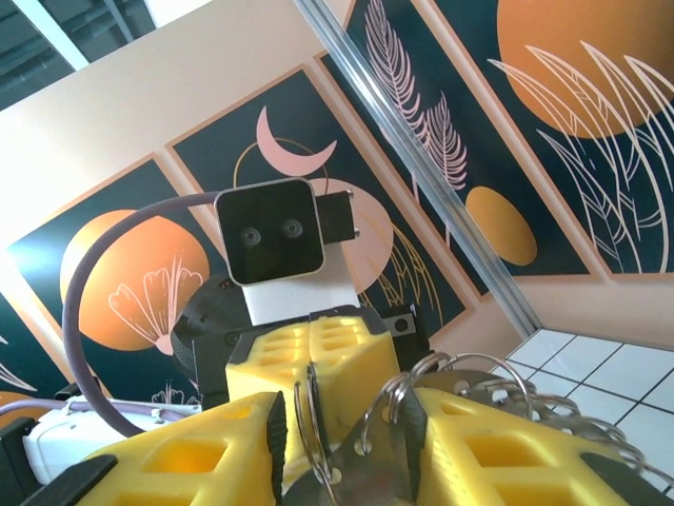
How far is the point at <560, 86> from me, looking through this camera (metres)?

Around 0.502 m.

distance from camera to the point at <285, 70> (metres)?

Around 0.848 m.

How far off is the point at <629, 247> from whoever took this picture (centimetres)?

Around 55.9 cm.

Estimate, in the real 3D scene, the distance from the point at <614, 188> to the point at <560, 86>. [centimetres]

Around 14.6 cm.

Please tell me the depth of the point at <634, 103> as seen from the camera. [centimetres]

Around 44.0 cm.

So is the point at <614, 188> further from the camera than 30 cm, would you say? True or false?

True.

